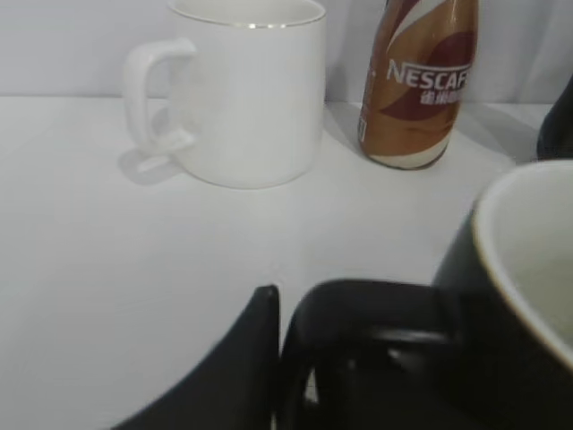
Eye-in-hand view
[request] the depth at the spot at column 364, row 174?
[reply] 26.4 centimetres.
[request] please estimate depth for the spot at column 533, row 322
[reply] 6.5 centimetres.
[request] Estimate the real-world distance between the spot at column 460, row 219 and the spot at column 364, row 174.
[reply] 6.0 centimetres.
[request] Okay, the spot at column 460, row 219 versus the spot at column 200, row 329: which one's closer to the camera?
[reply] The spot at column 200, row 329.
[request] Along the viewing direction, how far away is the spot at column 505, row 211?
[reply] 10.0 centimetres.
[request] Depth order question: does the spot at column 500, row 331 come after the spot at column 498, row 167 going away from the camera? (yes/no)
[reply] No.
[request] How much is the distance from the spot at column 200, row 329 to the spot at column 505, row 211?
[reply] 11.1 centimetres.
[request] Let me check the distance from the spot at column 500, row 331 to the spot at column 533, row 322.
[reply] 0.6 centimetres.
